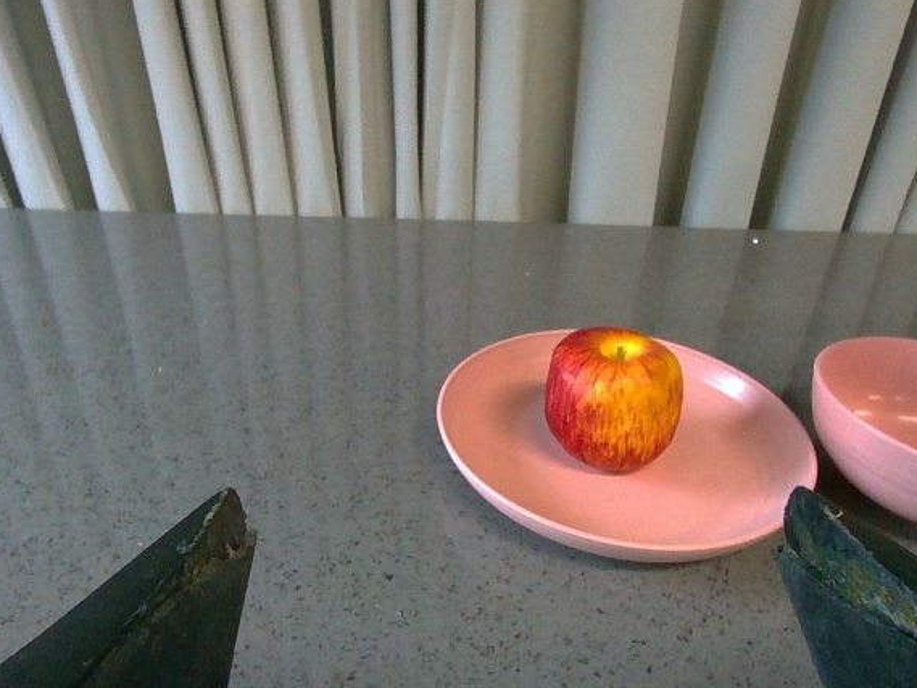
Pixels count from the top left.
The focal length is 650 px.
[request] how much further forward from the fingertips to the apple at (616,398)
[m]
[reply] Approximately 0.177 m.
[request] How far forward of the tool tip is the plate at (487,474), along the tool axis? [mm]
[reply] Estimated 175 mm.
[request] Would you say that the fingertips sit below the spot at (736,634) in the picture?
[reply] No.
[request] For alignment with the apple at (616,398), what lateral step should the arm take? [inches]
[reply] Should be 2.8 in to the right.
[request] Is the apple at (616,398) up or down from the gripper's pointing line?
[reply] To aim directly at the apple at (616,398), the end effector must shift, in its own frame, down.
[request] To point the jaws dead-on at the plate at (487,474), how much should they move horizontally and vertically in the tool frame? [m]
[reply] Move the gripper 0.012 m to the right and 0.141 m down.
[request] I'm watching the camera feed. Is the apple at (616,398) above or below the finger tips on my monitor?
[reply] In the image, the apple at (616,398) is above the finger tips.
